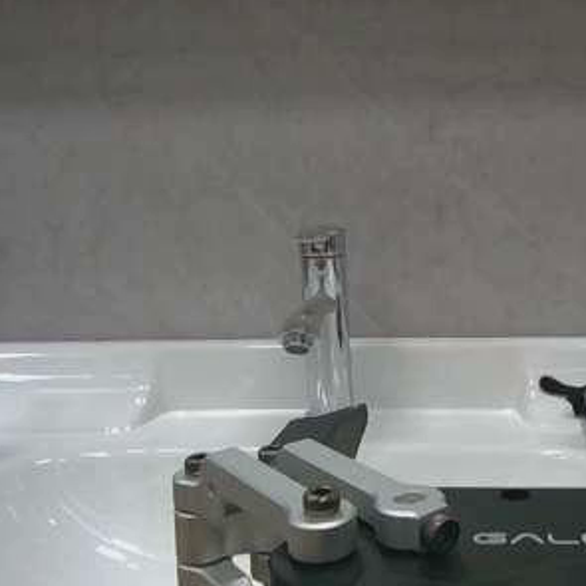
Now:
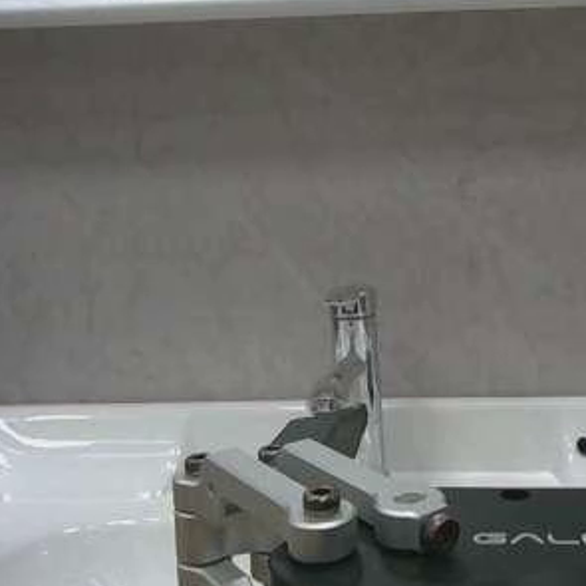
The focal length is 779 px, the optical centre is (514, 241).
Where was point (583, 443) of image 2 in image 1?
[545, 381]
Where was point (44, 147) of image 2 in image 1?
[6, 83]
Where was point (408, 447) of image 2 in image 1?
[376, 386]
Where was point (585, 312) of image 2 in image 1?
[548, 256]
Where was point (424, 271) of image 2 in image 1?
[392, 213]
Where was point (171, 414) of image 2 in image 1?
[140, 351]
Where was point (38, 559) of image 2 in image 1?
[11, 488]
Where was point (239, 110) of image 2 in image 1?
[207, 49]
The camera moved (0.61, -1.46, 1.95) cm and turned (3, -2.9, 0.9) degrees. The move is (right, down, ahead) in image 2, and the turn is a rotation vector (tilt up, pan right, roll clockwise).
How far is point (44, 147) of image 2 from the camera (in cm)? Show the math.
Same point in image 1: (6, 83)
Lens distortion: too large to triangulate
Depth ≈ 78.8 cm
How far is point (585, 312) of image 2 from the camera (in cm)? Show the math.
Same point in image 1: (548, 256)
Lens distortion: small
With the camera's turn undone = (548, 256) rotated by (-3, 2.9, -0.9) degrees = (588, 296)
Shift in y = 296 − 312 = -16 px
Pixels from centre = 296 − 241 = 55 px
Depth = (focal length × move down − pixels from centre × move ahead) ÷ shift = (779 × (-1.46) − 55 × 1.95) ÷ (-16) = (-1137.34 − 107.25) ÷ (-16) = -1244.59 ÷ (-16) = 77.8 cm
